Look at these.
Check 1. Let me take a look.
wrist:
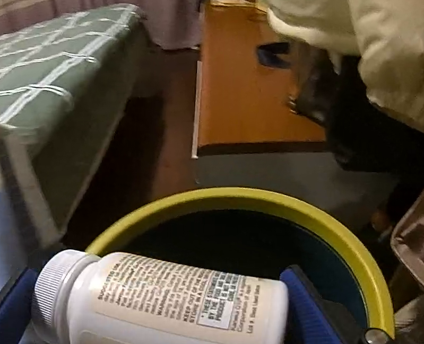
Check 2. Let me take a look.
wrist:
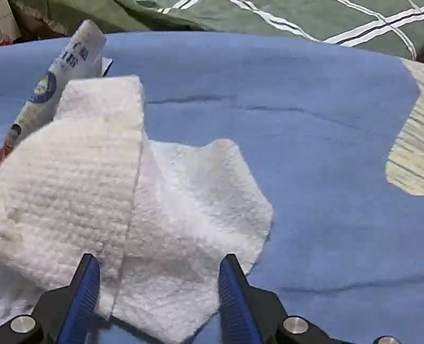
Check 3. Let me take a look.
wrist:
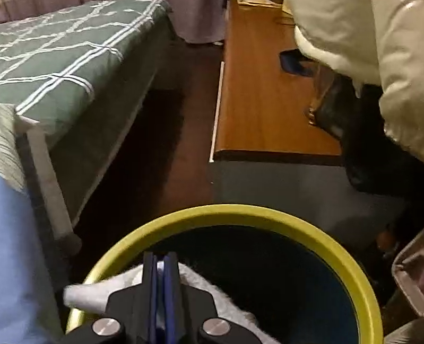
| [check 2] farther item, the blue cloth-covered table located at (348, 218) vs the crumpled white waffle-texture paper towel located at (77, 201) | the blue cloth-covered table |
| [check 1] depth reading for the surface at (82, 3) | 2.498 m |
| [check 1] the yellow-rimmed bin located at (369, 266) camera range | 0.216 m |
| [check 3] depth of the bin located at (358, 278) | 0.235 m |
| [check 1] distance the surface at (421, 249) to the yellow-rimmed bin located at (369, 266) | 0.094 m |
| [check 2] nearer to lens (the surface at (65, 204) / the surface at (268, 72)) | the surface at (65, 204) |
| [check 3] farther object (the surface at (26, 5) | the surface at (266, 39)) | the surface at (26, 5) |
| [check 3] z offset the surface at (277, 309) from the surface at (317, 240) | 0.065 m |
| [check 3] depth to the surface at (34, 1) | 2.544 m |
